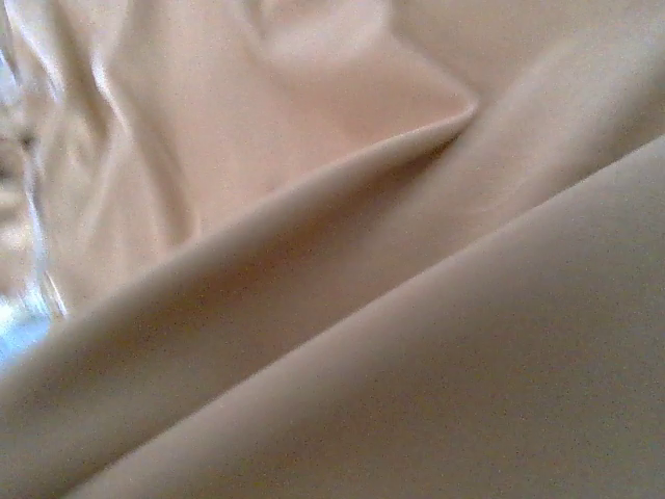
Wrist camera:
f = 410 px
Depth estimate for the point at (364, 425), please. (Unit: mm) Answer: It's roughly 104 mm from the lens.
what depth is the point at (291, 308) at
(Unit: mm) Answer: Close to 145 mm.
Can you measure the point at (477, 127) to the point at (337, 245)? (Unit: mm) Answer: Looks like 59 mm.
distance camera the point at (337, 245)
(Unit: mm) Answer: Roughly 142 mm from the viewpoint.
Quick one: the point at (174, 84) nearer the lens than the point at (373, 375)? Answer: No.
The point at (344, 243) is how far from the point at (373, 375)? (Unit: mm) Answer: roughly 51 mm
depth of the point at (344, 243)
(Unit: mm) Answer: About 141 mm from the camera.
